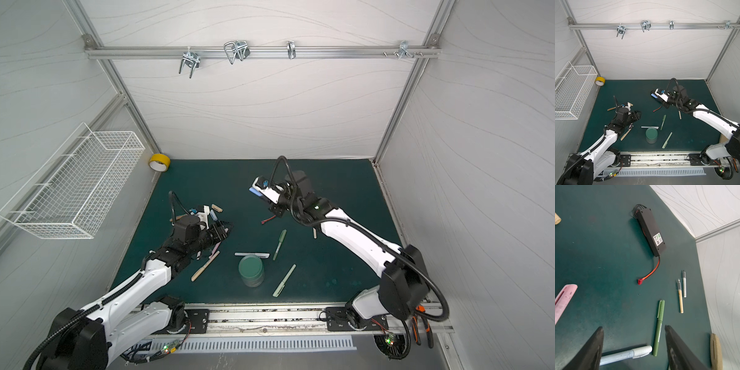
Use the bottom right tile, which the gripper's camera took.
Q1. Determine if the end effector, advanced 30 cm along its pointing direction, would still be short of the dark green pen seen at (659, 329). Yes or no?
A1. no

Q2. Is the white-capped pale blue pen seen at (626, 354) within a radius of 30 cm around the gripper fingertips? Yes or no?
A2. yes

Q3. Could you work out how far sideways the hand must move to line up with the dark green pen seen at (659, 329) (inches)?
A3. 2.8 to the right

